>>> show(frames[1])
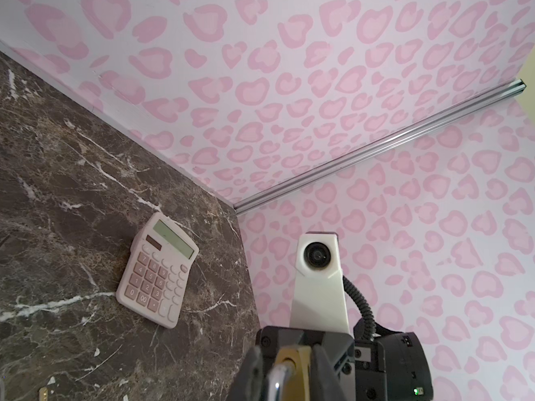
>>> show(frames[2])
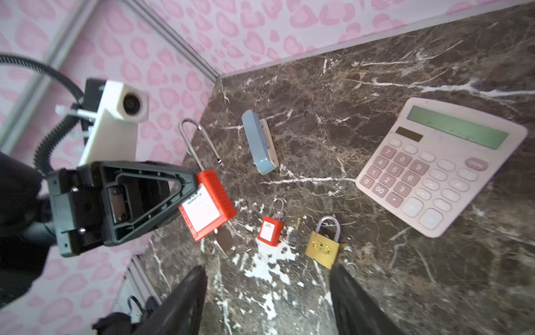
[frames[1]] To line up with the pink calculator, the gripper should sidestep left.
